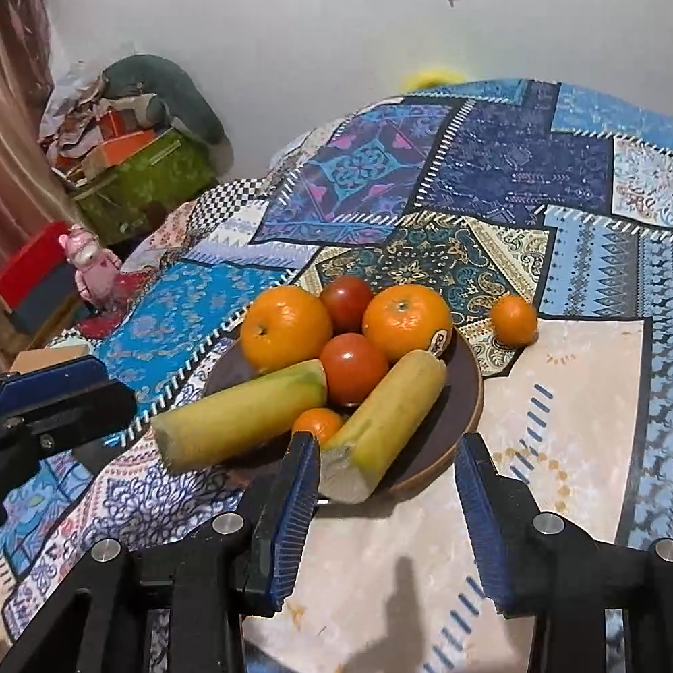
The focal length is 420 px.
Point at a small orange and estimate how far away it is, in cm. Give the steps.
Location: (404, 319)
Edge pixels: (362, 329), (451, 315)
Apparent size = √((451 − 362)² + (329 − 315)²) = 90 px
Physical size ≈ 6.1 cm
Depth = focal length × physical size ÷ apparent size = 420 × 6.1 ÷ 90 = 28.5 cm
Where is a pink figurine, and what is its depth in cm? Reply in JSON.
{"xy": [98, 264], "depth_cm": 84.1}
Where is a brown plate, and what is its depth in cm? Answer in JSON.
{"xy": [423, 458], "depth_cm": 22.7}
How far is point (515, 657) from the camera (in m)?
0.15
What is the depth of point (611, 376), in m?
0.23
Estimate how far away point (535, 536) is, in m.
0.07
